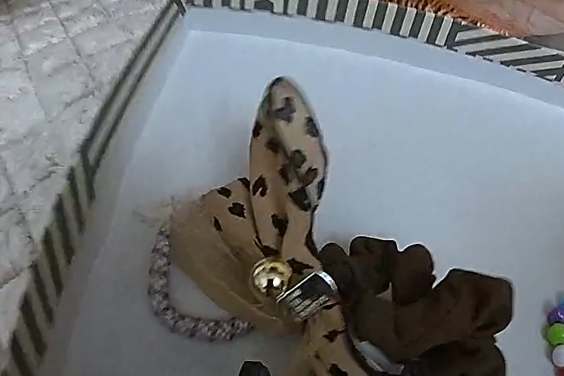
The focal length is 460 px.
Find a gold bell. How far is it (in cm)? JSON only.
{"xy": [271, 275], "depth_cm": 13.9}
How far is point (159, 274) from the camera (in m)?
0.16
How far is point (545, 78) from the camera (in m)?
0.24
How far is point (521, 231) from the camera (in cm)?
20.1
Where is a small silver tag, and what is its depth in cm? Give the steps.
Location: (314, 291)
Opposite edges: (284, 308), (334, 282)
Apparent span = √((334 − 284)² + (308 − 282)²) = 56 px
Actual span ≈ 1.7 cm
Depth = focal length × actual span / apparent span = 460 × 1.7 / 56 = 14.0 cm
